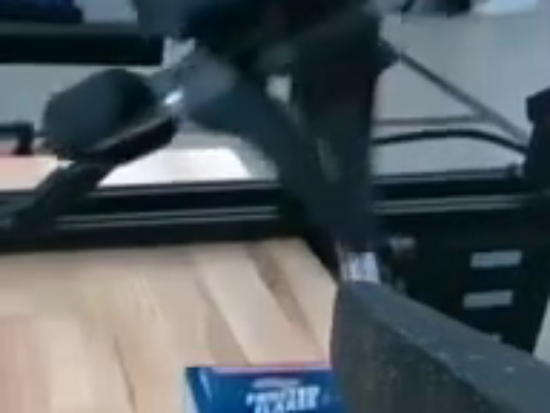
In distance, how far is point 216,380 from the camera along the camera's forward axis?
1.300ft

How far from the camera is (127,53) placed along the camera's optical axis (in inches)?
42.71

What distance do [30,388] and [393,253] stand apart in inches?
14.25

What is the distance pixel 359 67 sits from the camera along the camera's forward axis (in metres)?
0.341

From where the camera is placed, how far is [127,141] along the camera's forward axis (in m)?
0.376

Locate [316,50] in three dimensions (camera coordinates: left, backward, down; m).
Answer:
(-0.013, -0.333, -0.054)

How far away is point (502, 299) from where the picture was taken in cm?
86.5

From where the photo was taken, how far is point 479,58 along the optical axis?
4.181 metres

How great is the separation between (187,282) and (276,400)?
1.028 feet

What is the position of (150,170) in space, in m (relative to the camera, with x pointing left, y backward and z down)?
(0.115, -0.850, -0.033)

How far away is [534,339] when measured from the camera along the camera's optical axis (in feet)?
2.927

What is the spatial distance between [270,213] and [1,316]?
251 mm

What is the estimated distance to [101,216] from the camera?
2.413ft

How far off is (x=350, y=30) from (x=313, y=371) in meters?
0.149

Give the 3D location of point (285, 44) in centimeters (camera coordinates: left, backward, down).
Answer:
(-0.2, -33.6, -5.7)

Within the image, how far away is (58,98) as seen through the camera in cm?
35.5
